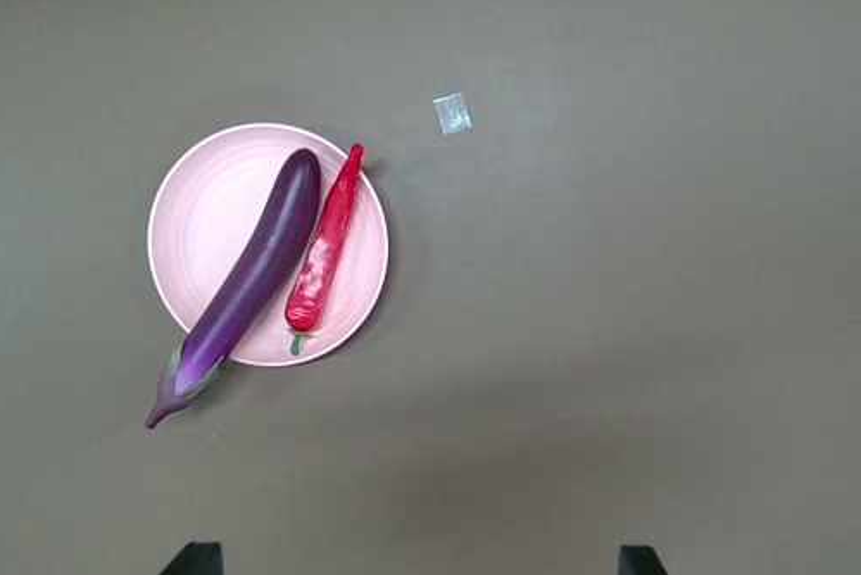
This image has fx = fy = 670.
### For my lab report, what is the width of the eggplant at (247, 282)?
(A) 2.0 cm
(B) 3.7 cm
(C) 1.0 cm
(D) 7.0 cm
(B) 3.7 cm

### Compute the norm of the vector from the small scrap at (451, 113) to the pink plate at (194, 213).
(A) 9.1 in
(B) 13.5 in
(A) 9.1 in

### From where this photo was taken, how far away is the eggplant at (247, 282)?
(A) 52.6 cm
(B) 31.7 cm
(A) 52.6 cm

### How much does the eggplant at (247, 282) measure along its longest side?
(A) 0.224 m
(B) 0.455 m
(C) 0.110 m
(A) 0.224 m

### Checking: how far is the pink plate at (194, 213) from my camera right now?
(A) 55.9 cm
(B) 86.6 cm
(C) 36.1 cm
(A) 55.9 cm

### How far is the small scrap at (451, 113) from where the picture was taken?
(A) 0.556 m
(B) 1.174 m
(A) 0.556 m

